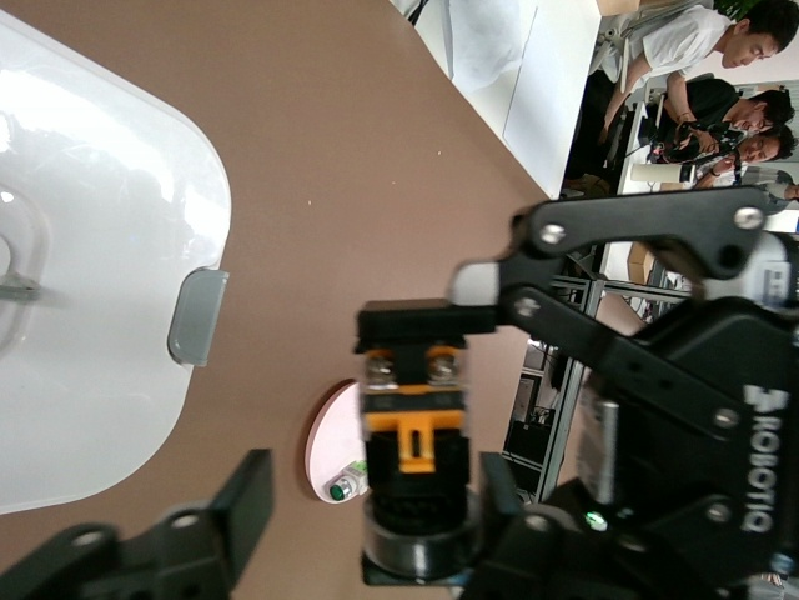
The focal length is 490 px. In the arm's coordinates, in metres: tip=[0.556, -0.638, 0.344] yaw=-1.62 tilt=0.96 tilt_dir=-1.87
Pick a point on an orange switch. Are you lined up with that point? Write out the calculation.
Orange switch: pixel (416, 465)
Where the gripper would land if lowered vertically: (373, 488)
Gap right in the picture ≈ -0.005 m (measured parallel to the ground, though from here the point appears right of the landing spot)
Gap up in the picture ≈ 0.022 m
Picture right, in the arm's axes = (cos(yaw), sin(yaw)) = (cos(-1.62), sin(-1.62)) = (-0.049, -0.999)
Picture up, in the arm's axes = (-sin(yaw), cos(yaw)) = (0.999, -0.049)
Move = gap right × picture right + gap up × picture up = -0.005 × (-0.049, -0.999) + 0.022 × (0.999, -0.049) = (0.022, 0.004) m
Target = tip + move = (0.556, -0.638) + (0.022, 0.004) = (0.578, -0.634) m
Distance to move = √(0.022² + 0.004²) = 0.022 m
Lined up (within 0.02 m)? 0.022 ≥ 0.02, so no
